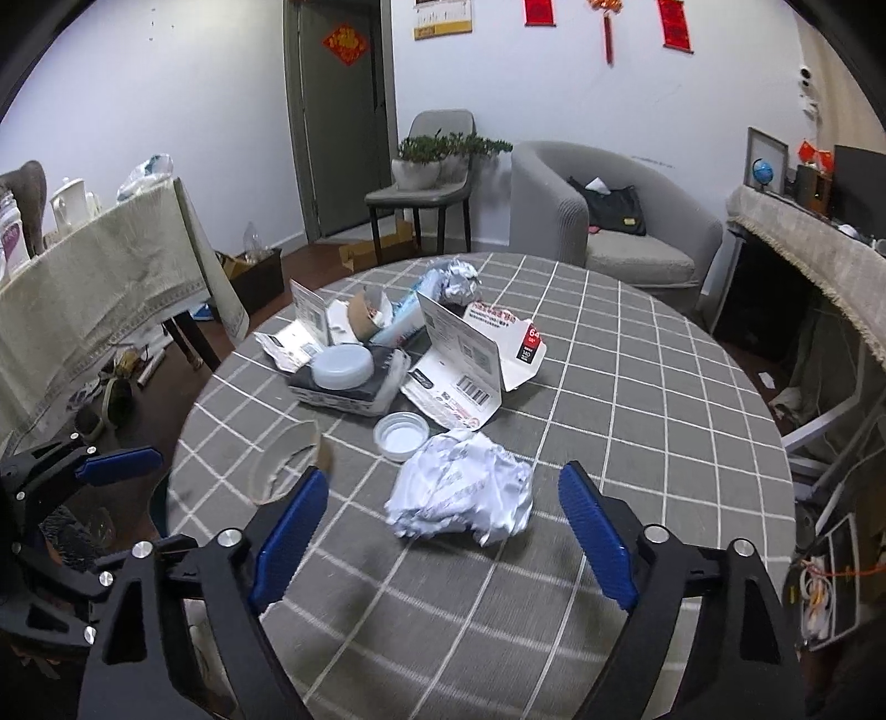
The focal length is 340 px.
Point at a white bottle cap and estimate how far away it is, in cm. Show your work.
Position in the image: (401, 436)
Edges: (380, 452), (420, 415)
Apparent size = √((420 − 380)² + (452 − 415)²) = 54 px
True size ≈ 3.3 cm
Distance from the camera = focal length × true size ÷ apparent size = 340 × 3.3 ÷ 54 = 20.8 cm
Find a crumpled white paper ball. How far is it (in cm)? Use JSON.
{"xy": [463, 493], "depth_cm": 13.1}
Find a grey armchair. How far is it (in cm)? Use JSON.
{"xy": [637, 256], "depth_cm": 88.3}
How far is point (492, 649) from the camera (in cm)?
10.6
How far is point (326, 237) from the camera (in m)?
2.353
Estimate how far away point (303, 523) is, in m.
0.090
